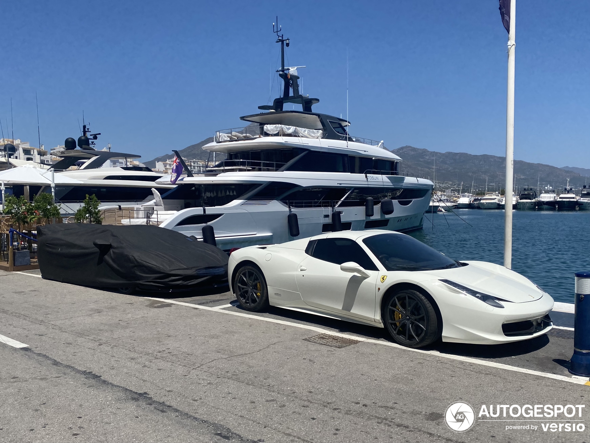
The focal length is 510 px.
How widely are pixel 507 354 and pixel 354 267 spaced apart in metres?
1.84

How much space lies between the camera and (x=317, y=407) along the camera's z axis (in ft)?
12.8

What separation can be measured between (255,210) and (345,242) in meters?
13.1

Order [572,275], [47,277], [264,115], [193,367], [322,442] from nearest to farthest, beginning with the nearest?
[322,442]
[193,367]
[47,277]
[572,275]
[264,115]

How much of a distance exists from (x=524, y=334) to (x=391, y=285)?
4.65 feet

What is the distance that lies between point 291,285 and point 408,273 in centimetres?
174

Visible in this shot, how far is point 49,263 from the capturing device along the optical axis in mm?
10078

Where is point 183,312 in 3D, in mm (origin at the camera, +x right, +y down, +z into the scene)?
(-1628, 1331, 7387)

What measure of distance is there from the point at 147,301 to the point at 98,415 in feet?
15.3

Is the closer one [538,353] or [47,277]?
[538,353]

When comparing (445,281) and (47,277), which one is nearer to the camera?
(445,281)

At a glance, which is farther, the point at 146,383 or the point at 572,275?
the point at 572,275

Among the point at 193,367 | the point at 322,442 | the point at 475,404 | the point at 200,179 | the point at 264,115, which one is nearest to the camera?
the point at 322,442

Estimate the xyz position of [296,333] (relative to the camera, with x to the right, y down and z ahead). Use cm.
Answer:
(2, 136, 614)

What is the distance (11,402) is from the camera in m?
3.96

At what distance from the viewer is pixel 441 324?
5.23 m

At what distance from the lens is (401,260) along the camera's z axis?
20.0ft

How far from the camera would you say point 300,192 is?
21438mm

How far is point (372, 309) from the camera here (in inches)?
229

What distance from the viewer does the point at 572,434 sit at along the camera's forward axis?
135 inches

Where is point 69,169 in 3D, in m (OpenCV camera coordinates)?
(-16.00, -3.67, 35.91)

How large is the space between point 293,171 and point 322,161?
6.96ft

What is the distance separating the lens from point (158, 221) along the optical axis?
17.6 meters
